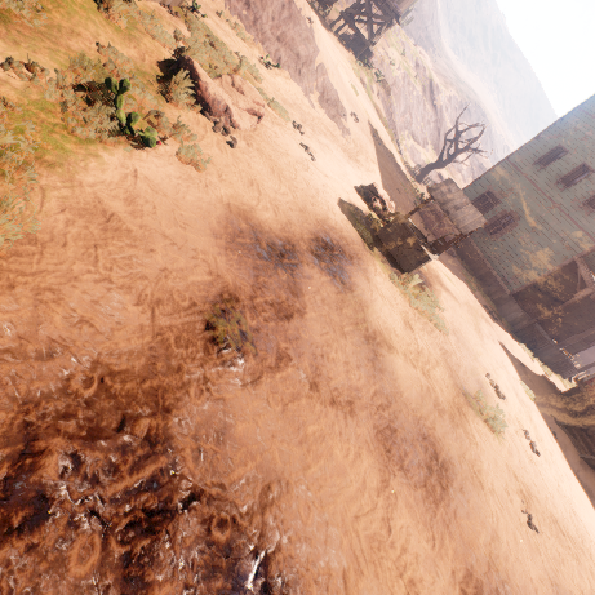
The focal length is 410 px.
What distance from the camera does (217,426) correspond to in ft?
11.5

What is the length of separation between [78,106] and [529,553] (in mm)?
8701

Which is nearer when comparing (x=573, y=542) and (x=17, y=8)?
(x=17, y=8)

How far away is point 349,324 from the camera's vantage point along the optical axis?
6.76 meters

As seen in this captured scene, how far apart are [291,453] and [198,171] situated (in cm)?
398

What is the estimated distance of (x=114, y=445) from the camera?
272 centimetres

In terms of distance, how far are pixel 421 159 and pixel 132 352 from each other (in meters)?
43.7

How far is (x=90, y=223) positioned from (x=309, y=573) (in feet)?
11.3

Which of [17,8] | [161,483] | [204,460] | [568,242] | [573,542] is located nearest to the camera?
[161,483]

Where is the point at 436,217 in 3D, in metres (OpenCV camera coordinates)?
(7.04, -4.19, 21.65)

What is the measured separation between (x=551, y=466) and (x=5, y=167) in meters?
12.6

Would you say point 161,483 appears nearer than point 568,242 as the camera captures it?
Yes

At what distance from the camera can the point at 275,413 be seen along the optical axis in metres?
4.15

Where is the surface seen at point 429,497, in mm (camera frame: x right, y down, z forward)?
(1585, 2432, 5499)

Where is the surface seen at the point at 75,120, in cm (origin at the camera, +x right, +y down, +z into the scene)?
(-241, -192, 412)

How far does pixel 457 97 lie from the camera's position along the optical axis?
2447 inches

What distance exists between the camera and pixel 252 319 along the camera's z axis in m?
4.76

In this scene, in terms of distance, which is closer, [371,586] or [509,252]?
[371,586]

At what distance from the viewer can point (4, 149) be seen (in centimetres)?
317

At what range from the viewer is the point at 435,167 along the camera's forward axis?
33032 mm

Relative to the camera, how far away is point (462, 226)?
10.6m

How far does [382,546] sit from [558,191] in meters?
22.6

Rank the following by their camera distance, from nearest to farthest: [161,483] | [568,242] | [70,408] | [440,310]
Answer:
1. [70,408]
2. [161,483]
3. [440,310]
4. [568,242]
